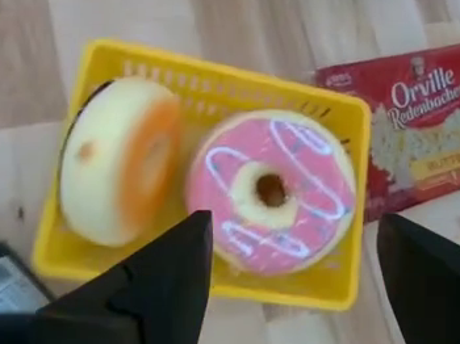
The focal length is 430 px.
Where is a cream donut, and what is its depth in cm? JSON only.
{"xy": [120, 160], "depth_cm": 17.8}
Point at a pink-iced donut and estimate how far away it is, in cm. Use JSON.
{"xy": [270, 192], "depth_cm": 21.3}
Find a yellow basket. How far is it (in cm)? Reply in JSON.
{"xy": [229, 79], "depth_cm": 22.4}
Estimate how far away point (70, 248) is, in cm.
19.8
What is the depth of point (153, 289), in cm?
6.6
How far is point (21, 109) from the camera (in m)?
0.246
